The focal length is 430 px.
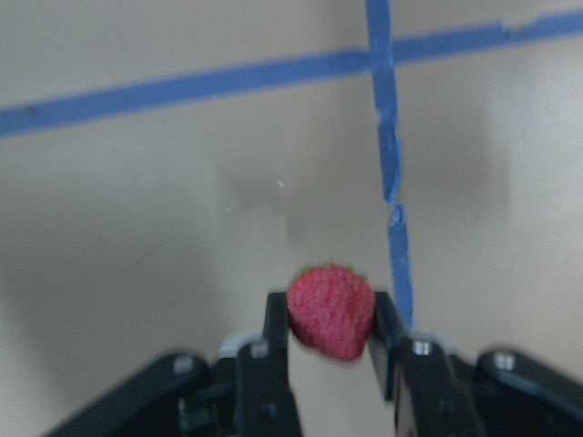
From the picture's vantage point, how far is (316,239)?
0.19 m

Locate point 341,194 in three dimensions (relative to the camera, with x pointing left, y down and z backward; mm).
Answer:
(-19, -10, -189)

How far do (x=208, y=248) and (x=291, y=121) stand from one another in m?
0.07

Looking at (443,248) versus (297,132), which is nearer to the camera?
(297,132)

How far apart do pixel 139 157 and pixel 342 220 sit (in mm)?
90

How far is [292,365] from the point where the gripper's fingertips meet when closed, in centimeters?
5.7

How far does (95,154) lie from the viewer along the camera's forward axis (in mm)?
168

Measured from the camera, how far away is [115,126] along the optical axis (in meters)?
0.17

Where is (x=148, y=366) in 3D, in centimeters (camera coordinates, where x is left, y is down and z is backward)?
(3.5, 3.5, -10.0)

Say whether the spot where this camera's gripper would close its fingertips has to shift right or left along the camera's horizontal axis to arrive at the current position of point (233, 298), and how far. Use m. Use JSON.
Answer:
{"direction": "left", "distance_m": 0.041}

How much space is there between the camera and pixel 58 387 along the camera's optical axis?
19.3 centimetres

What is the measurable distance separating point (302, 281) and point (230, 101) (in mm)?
78

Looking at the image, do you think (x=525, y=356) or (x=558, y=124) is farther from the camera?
(x=558, y=124)

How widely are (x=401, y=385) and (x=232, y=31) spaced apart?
5.38 inches

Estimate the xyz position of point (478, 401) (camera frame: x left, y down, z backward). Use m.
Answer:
(-0.040, 0.041, -0.094)

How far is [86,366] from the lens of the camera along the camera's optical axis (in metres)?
0.19

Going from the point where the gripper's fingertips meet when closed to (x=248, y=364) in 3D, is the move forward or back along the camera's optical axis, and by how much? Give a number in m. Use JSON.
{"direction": "back", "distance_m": 0.056}

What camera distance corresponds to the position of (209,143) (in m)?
0.17

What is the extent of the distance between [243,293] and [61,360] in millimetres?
86

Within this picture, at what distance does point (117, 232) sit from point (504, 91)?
17.8 centimetres

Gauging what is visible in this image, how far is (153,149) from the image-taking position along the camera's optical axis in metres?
0.17

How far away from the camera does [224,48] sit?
0.539 ft

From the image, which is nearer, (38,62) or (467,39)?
(38,62)

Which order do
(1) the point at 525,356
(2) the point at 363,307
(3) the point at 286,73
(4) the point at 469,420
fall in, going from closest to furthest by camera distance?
(4) the point at 469,420
(1) the point at 525,356
(2) the point at 363,307
(3) the point at 286,73

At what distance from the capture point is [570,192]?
8.21 inches

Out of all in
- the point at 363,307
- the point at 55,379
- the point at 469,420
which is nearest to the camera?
the point at 469,420

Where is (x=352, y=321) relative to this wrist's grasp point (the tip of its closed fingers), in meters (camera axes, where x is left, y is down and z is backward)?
(-0.005, -0.006, 0.028)
